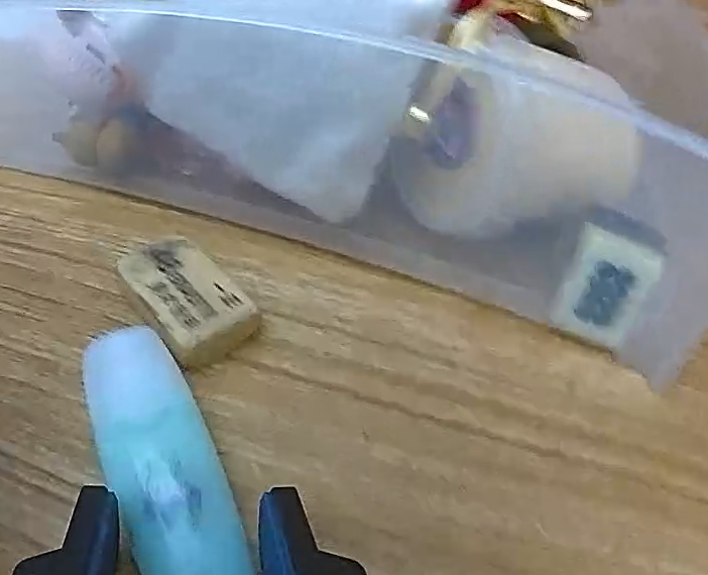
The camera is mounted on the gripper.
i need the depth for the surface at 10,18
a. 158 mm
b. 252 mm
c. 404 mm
a
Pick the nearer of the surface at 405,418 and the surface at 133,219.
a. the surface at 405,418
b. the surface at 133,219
a
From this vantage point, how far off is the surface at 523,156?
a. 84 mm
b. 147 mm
b
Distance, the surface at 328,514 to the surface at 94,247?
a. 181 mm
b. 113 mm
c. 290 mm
b
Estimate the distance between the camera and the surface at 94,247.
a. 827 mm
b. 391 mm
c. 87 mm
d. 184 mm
d
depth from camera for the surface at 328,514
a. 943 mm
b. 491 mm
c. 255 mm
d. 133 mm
d
